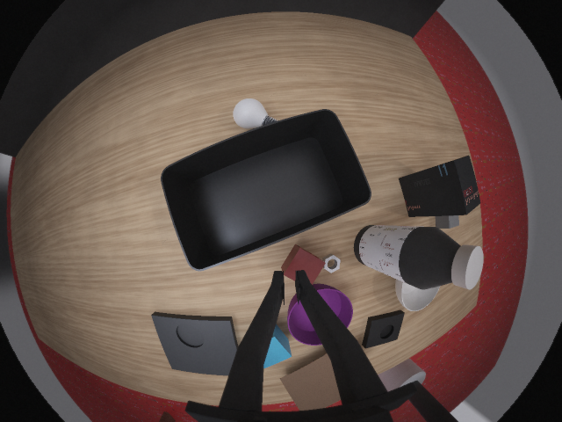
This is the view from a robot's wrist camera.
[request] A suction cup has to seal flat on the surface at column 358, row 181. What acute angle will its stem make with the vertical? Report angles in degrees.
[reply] 90
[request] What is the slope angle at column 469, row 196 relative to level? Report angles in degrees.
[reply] 0
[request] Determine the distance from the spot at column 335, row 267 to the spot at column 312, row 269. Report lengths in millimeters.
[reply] 42
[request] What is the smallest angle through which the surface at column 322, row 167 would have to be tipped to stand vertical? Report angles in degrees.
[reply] 90
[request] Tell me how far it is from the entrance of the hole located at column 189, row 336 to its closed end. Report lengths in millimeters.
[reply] 5
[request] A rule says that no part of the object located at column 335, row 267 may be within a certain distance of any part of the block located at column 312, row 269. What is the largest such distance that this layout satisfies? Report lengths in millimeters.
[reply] 7
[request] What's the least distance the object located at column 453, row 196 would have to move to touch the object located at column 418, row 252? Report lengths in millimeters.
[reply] 50
